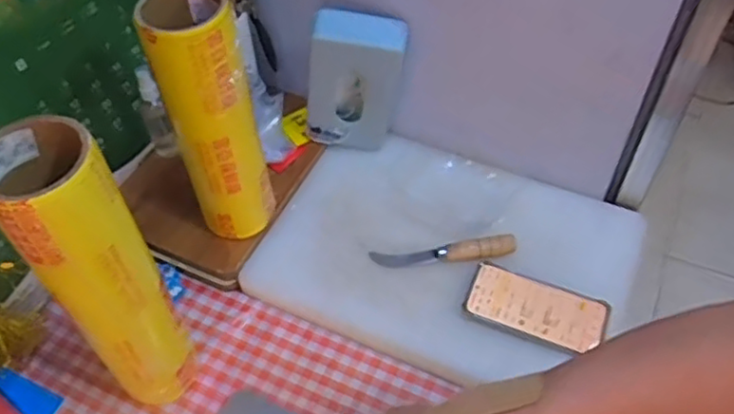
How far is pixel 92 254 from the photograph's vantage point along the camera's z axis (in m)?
0.52

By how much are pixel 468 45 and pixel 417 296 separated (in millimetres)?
314

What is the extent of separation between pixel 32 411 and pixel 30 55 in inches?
15.33

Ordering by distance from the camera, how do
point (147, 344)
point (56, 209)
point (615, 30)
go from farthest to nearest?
point (615, 30) > point (147, 344) > point (56, 209)

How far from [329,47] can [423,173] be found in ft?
0.69

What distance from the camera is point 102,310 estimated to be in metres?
0.58

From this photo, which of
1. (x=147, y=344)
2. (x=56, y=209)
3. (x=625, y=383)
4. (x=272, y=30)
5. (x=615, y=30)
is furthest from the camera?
(x=272, y=30)

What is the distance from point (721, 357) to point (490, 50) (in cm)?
51.9

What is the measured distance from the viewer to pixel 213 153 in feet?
2.30

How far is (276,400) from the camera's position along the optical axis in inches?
28.76

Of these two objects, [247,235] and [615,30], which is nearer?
[615,30]

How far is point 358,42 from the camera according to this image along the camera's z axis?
2.470 feet

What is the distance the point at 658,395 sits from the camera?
386 millimetres

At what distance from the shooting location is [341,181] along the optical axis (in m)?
0.86

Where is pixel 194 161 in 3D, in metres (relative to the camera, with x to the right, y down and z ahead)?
(-0.189, -0.049, 0.721)

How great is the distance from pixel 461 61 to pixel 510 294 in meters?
0.30

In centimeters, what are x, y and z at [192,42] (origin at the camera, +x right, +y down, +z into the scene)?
(-15.6, -14.7, 58.8)

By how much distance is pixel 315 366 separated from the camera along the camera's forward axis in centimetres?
75.7

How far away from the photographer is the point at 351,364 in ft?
2.48

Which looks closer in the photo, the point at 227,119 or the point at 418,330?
the point at 227,119

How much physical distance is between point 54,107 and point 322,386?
0.44m

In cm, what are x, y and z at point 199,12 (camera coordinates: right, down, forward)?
(-16.4, -19.1, 64.8)

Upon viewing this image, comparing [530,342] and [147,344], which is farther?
[530,342]
